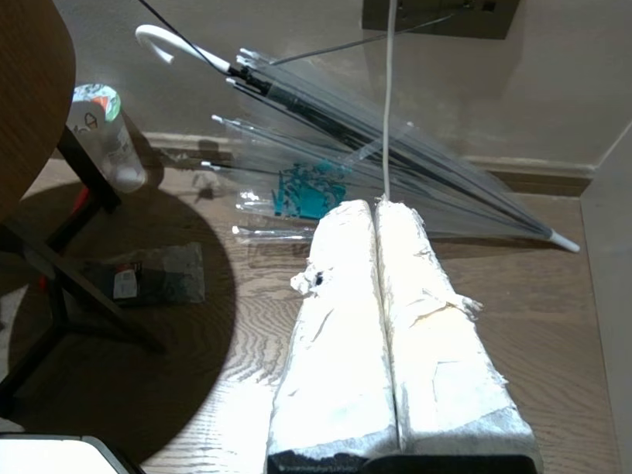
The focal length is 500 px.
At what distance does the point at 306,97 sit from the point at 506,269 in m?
0.439

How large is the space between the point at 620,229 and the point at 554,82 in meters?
0.249

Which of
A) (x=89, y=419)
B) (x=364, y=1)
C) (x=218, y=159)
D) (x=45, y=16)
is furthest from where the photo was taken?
(x=218, y=159)

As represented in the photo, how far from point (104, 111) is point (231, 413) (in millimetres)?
489

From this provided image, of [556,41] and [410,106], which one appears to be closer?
[556,41]

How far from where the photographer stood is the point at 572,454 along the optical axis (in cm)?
70.3

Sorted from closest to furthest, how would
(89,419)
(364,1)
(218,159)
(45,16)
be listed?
(45,16) < (364,1) < (89,419) < (218,159)

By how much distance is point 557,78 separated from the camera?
66.8 cm

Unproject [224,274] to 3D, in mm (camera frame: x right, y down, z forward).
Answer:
(-150, 61, 824)

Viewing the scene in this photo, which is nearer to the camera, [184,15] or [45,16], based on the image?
[45,16]

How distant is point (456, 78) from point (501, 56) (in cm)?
6.5

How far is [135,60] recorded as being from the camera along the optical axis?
0.712 m

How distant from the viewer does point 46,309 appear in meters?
0.803

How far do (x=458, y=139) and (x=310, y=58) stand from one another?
0.281 metres

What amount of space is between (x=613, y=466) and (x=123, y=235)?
839 millimetres

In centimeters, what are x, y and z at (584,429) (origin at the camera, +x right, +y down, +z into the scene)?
(39.5, 28.4, 71.8)

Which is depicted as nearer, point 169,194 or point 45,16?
point 45,16

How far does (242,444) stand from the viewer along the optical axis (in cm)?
71.2

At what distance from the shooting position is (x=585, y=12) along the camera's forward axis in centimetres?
57.7

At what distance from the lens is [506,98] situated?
0.714 metres

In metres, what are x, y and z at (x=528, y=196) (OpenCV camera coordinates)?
(0.381, -0.073, 0.887)

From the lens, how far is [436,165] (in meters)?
0.729

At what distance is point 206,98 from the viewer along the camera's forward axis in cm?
76.4
